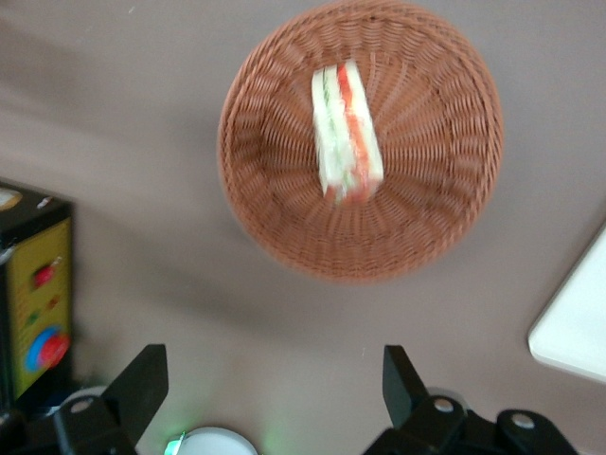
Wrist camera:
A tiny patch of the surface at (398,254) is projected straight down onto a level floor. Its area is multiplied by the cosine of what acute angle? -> About 50 deg
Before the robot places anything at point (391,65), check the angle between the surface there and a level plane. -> About 5 deg
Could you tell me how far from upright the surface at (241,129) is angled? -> About 27 deg
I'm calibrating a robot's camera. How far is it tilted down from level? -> About 68 deg
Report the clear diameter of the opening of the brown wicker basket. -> About 27.4 cm
